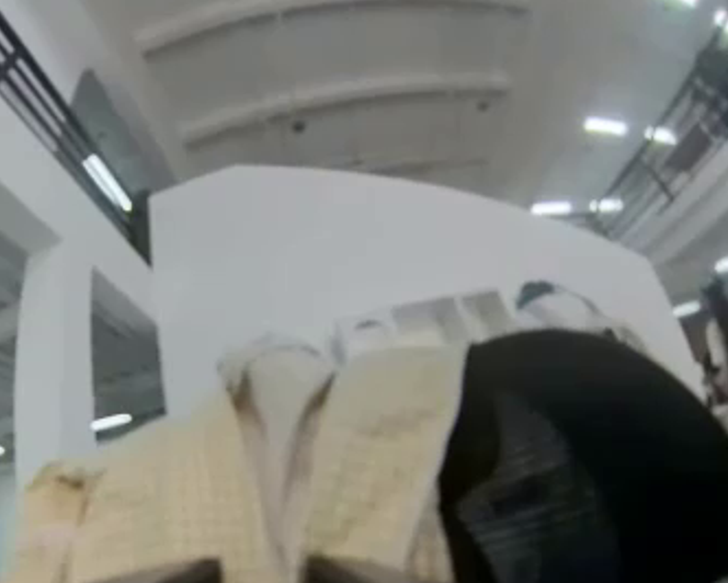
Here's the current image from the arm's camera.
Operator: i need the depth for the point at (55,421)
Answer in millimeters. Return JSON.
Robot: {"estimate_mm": 738}
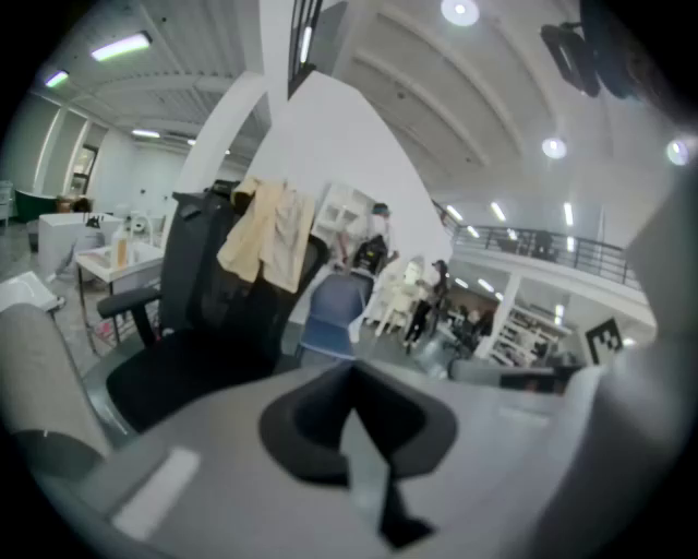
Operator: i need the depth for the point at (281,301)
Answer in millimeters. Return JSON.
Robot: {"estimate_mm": 593}
